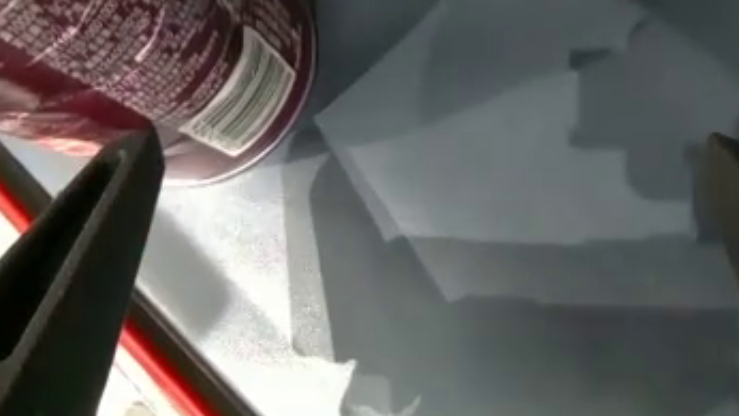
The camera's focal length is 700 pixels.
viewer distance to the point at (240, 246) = 17 centimeters.
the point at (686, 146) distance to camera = 17 centimeters.
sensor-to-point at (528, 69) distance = 18 centimeters.
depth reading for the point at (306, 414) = 17 centimeters.
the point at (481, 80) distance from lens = 18 centimeters.
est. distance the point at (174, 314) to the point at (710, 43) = 15 centimeters.
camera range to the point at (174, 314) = 17 centimeters.
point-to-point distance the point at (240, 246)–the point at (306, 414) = 4 centimeters.
